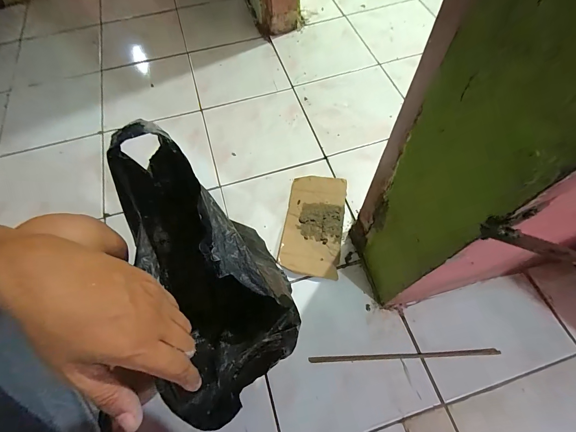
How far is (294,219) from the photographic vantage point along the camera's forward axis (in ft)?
2.380

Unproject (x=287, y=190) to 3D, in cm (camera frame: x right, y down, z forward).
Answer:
(-0.3, -6.6, 76.2)

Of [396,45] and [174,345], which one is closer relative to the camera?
[174,345]

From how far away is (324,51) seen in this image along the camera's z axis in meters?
1.051

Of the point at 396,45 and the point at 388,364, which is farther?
the point at 396,45

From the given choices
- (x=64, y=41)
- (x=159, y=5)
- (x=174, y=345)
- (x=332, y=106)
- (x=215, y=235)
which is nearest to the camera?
(x=174, y=345)

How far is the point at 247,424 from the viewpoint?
537 millimetres

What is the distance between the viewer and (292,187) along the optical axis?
30.08 inches

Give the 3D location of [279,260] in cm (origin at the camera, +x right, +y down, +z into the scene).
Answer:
(-2.0, 9.9, 66.3)

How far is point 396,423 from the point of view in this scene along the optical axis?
1.752 feet

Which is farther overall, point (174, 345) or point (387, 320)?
point (387, 320)

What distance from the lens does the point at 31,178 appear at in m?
0.904

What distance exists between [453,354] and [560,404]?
0.636 ft

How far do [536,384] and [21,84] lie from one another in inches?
69.31

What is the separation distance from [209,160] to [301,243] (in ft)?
1.404

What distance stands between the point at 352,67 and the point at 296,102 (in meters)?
0.243

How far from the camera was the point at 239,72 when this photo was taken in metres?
1.025

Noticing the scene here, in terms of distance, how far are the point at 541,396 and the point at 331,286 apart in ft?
1.411

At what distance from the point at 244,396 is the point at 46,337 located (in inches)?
17.56

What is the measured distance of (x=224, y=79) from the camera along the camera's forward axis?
3.458 ft

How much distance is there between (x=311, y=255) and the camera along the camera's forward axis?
2.214 feet

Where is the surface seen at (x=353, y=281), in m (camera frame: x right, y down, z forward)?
(0.146, 0.145, 0.655)

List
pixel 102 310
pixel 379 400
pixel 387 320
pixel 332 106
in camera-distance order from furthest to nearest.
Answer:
pixel 332 106 > pixel 387 320 > pixel 379 400 > pixel 102 310
